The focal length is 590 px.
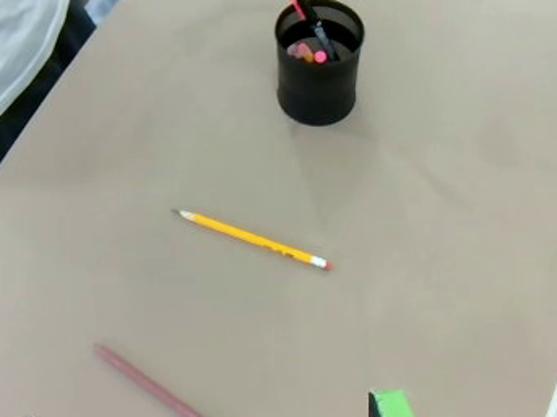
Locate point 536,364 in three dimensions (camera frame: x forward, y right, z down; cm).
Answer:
(49.4, 24.0, 13.6)

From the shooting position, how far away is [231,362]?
1.644ft

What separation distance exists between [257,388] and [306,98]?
0.27m

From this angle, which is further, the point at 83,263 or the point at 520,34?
the point at 520,34

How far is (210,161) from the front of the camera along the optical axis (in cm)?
58.6

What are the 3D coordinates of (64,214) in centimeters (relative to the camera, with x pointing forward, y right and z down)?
(56.5, -21.4, 0.5)

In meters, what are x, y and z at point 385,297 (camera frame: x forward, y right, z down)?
(0.524, 0.098, 0.079)

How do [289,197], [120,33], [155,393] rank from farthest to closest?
[120,33], [289,197], [155,393]

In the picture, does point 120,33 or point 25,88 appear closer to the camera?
point 120,33

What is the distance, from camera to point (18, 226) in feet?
1.84

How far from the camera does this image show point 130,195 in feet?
1.88

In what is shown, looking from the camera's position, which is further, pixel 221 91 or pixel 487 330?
pixel 221 91

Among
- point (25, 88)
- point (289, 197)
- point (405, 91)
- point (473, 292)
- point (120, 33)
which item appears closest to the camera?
point (473, 292)

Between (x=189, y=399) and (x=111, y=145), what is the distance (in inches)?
10.90

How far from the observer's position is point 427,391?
19.17 inches

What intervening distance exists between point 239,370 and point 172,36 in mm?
388

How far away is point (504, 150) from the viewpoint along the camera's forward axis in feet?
1.92

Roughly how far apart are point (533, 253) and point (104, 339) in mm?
415

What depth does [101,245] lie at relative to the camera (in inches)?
21.64

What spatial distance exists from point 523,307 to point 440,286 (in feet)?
0.28

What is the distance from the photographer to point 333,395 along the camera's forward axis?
488 millimetres

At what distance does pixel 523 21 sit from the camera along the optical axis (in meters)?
0.66

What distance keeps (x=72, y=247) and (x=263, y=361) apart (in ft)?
0.71
